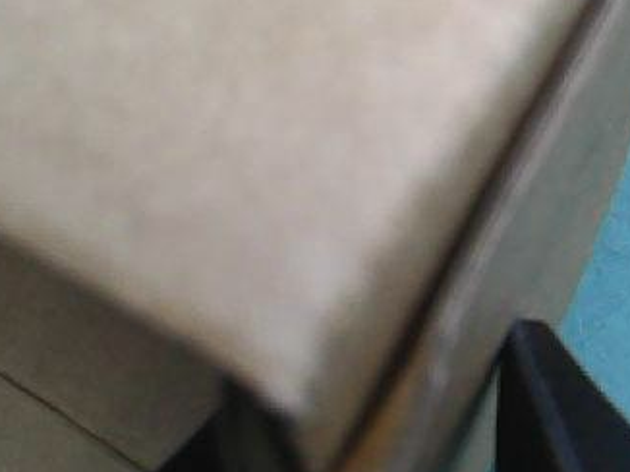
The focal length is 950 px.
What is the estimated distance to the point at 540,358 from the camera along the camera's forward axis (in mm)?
106

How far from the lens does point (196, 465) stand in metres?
0.09

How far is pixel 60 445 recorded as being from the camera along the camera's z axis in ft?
0.87

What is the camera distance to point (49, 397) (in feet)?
0.88

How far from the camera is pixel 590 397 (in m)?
0.10

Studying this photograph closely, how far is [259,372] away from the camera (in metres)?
0.08
